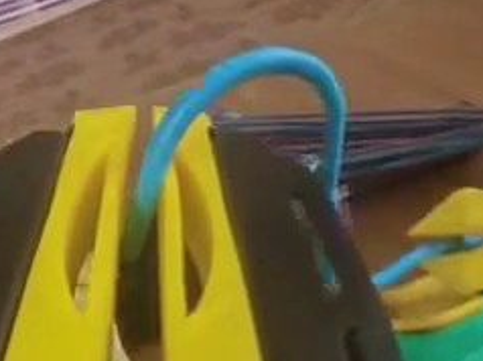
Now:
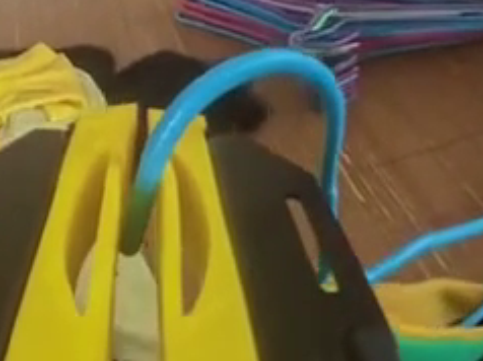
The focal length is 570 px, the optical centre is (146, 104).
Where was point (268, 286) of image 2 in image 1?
on the gripper
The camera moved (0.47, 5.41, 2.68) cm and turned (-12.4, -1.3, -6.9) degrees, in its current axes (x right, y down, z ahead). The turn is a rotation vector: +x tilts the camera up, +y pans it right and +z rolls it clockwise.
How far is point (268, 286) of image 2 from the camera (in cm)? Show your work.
Same point in image 1: it moves with the camera, so can't triangulate
Depth ≈ 8.1 cm
